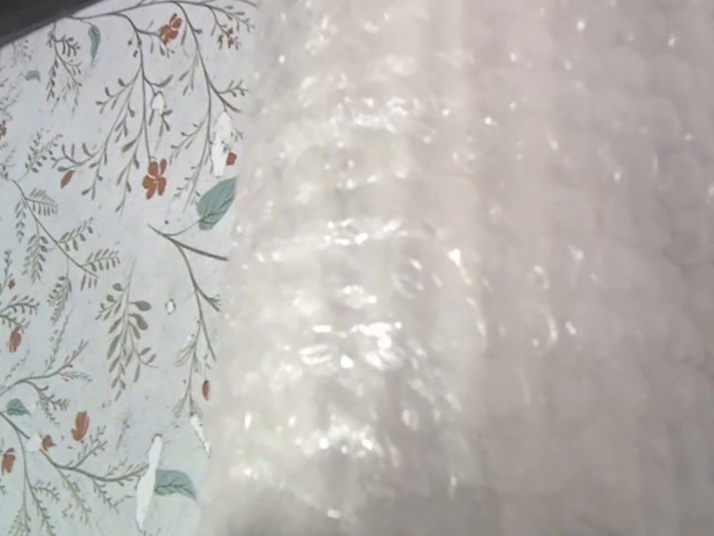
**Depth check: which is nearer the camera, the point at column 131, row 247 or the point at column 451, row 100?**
the point at column 451, row 100

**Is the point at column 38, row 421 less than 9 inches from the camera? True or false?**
false

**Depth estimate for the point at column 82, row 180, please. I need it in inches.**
~13.4 inches

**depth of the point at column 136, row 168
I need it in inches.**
~12.3 inches

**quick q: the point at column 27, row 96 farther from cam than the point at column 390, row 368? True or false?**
true

